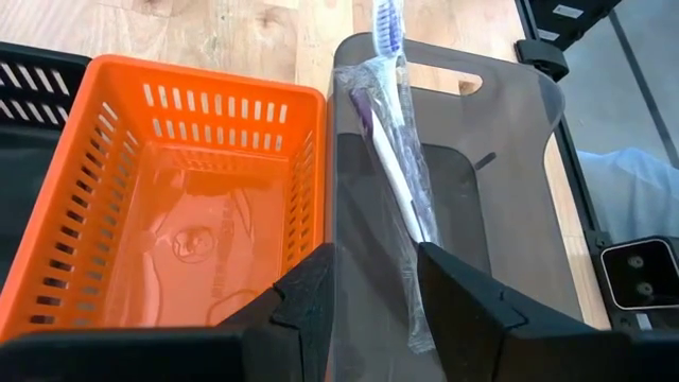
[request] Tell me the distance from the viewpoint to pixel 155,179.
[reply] approx. 20.1 centimeters
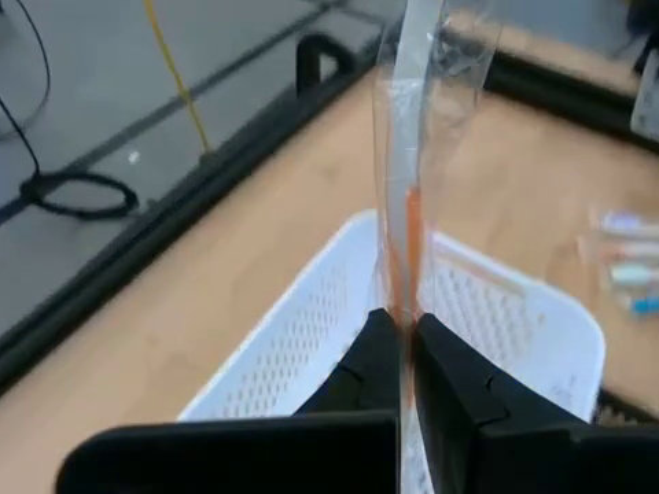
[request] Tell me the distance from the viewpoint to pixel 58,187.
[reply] approx. 150.2 centimeters
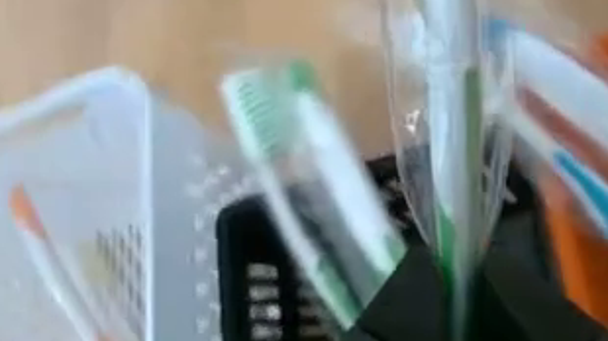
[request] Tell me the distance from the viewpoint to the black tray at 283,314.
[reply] approx. 22.5 centimeters
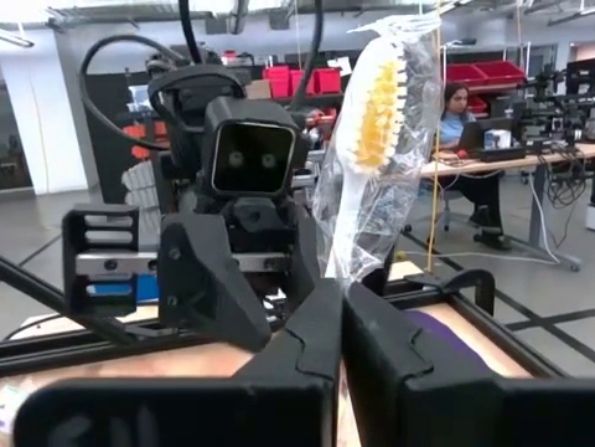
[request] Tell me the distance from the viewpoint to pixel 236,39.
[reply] approx. 467.7 centimeters
